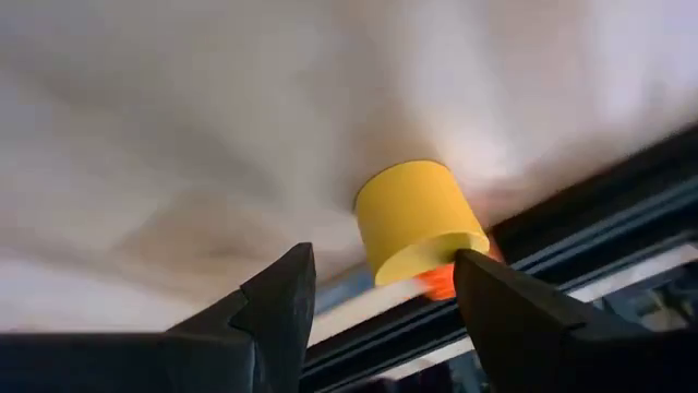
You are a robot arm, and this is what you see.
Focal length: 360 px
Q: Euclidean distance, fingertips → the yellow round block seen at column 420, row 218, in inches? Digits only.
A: 0.7
